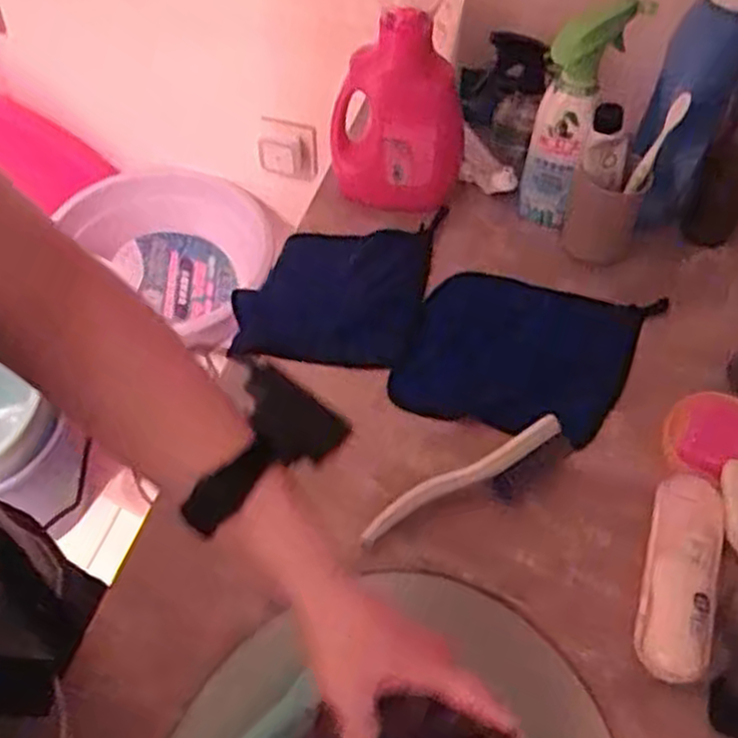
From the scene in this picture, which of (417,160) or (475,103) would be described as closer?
(417,160)

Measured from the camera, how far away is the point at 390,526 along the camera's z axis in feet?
2.123

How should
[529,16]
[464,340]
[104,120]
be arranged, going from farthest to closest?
[104,120], [529,16], [464,340]

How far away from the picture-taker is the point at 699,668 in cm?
57.2

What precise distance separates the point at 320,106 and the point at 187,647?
82.4 cm

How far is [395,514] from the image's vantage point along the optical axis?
2.125ft

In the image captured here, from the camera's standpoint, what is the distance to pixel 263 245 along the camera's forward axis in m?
1.314

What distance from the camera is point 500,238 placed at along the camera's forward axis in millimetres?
882

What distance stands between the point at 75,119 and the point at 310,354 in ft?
2.636

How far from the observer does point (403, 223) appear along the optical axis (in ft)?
3.006

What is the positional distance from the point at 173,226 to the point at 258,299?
0.603 metres

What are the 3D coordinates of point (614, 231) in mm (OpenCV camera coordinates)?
(255, -143, 818)

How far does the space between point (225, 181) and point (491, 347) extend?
27.47 inches

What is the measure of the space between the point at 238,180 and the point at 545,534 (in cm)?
85.5

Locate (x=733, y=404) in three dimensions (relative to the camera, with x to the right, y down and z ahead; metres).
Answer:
(0.335, 0.033, 0.723)

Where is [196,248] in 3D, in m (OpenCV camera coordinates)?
(-0.293, -0.205, 1.334)

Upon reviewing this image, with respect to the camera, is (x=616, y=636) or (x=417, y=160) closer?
(x=616, y=636)

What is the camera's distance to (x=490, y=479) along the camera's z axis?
670mm

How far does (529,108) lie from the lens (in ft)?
2.990

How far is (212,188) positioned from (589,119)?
2.346 feet

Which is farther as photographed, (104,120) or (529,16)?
(104,120)

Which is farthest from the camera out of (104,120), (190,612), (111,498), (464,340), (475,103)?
(111,498)

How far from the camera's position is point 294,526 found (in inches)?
17.41
